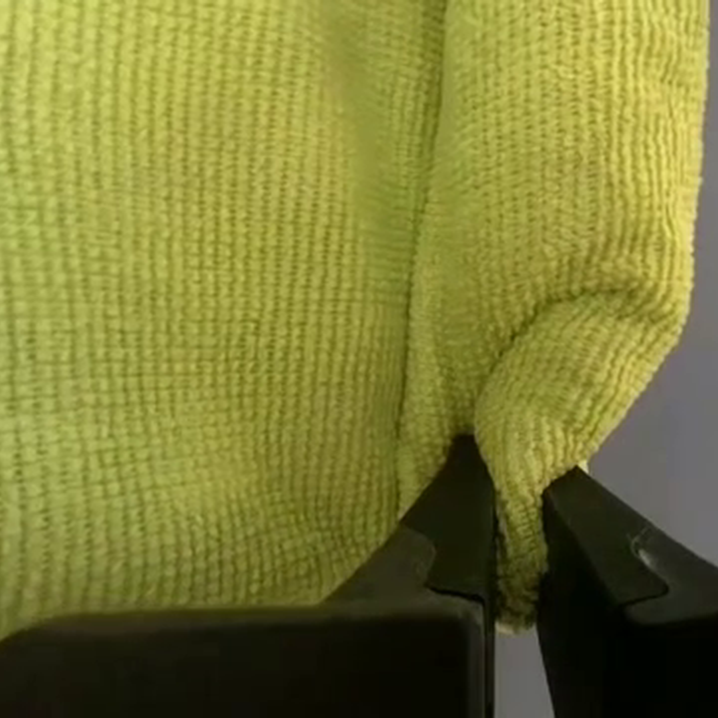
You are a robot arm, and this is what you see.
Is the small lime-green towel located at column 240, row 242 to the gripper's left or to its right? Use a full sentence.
To line up with the small lime-green towel located at column 240, row 242, the gripper must shift left.
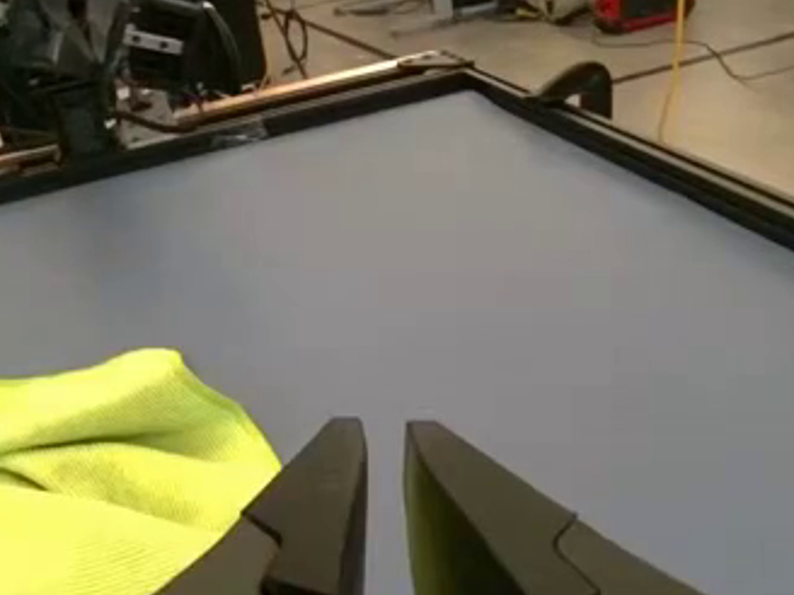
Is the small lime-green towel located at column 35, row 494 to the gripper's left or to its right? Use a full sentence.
To line up with the small lime-green towel located at column 35, row 494, the gripper must shift left.
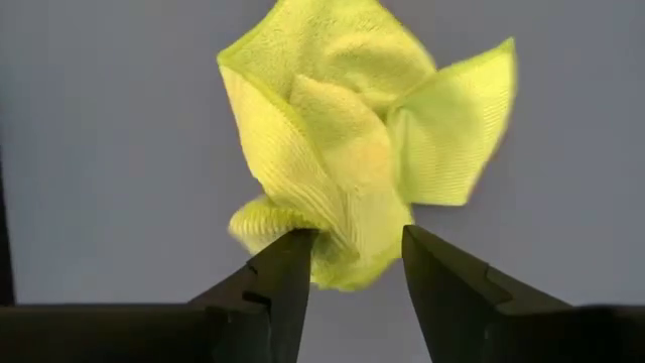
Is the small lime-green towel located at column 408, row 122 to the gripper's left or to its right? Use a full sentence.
To line up with the small lime-green towel located at column 408, row 122, the gripper must shift right.
